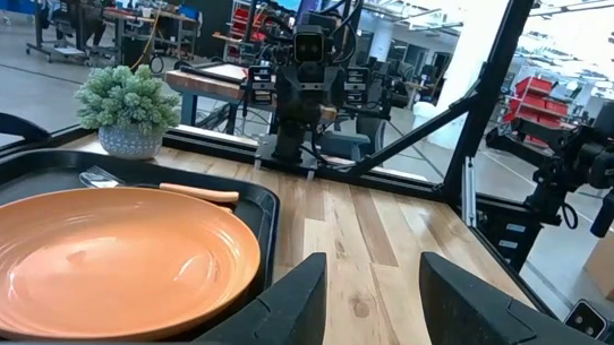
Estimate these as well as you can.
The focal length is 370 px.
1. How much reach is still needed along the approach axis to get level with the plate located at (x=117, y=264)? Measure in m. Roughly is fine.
0.22m
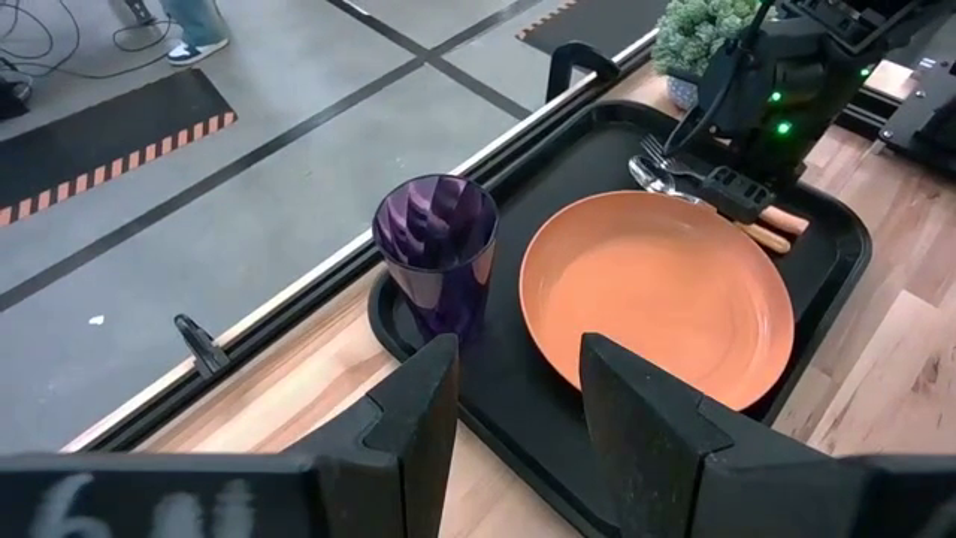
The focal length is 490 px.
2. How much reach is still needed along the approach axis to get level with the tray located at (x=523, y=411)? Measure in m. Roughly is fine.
0.27m
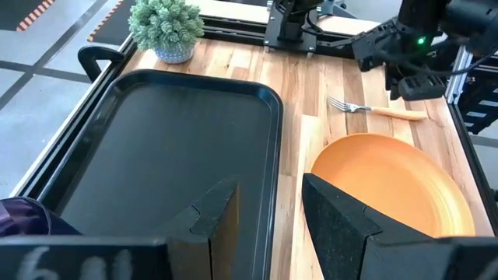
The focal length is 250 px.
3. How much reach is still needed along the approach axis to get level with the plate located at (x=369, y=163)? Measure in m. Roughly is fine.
0.33m
